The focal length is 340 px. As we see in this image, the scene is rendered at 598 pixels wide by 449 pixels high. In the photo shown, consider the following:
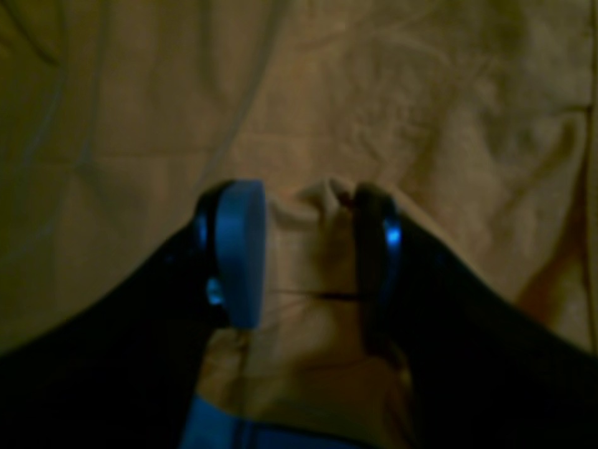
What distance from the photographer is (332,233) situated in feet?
0.42

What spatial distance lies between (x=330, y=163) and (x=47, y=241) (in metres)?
0.16

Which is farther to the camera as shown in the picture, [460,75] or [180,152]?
[180,152]

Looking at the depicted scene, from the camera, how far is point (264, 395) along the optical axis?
0.380 ft

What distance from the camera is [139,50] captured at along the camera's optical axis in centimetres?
18.7

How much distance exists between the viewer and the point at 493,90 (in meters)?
0.11

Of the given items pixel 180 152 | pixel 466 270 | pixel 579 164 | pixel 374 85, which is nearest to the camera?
pixel 466 270

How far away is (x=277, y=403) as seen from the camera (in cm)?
11.4

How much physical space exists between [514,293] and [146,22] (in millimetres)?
217

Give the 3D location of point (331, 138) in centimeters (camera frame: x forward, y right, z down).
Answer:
(13.6, 1.3, -3.4)

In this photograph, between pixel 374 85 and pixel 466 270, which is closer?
pixel 466 270

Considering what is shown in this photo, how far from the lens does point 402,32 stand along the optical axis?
128mm

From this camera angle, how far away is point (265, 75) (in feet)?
0.49

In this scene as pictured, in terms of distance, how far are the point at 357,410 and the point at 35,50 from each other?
0.29 metres

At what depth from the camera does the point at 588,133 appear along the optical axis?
0.10 metres

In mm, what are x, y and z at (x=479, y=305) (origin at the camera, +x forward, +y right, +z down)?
(63, 34, 15)

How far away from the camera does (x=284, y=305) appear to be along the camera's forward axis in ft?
0.43

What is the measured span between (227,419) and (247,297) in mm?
61

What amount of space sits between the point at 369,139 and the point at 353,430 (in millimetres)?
99

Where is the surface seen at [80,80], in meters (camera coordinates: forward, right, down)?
(0.205, -0.130, -0.086)

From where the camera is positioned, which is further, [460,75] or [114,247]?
[114,247]

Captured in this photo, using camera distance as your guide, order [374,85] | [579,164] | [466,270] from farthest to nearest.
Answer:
1. [374,85]
2. [579,164]
3. [466,270]

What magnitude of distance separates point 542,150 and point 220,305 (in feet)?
0.35
